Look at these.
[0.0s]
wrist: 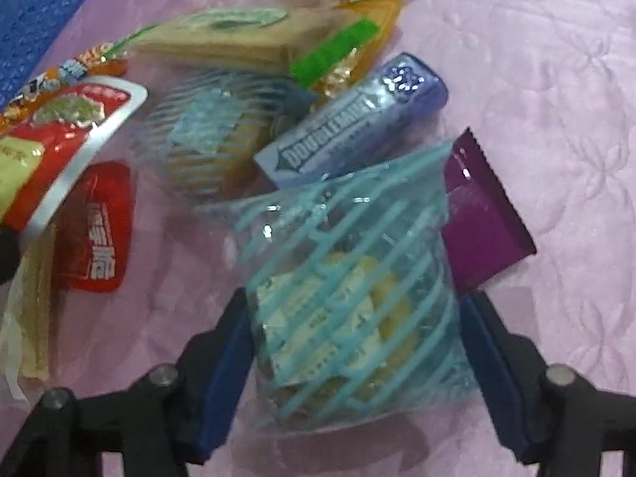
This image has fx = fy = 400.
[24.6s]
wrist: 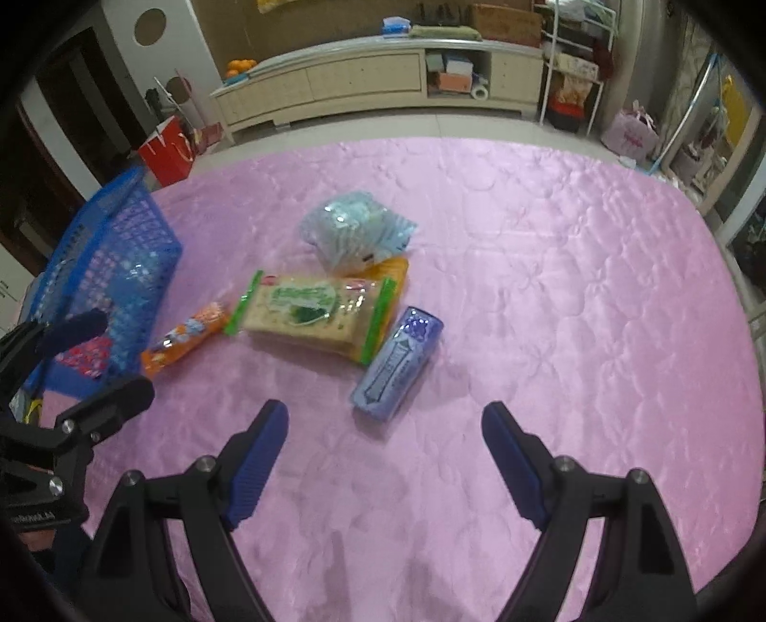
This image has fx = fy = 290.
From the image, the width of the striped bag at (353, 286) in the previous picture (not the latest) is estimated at 0.055 m.
